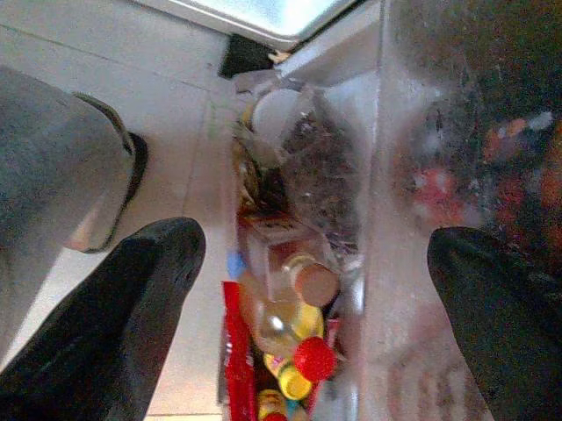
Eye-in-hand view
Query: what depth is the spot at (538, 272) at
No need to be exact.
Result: approximately 3 inches
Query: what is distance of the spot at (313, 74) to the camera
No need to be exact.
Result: approximately 17 inches
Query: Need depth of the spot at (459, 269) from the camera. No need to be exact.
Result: approximately 3 inches
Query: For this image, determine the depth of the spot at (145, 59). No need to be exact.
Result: approximately 22 inches
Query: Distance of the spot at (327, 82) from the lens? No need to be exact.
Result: approximately 17 inches
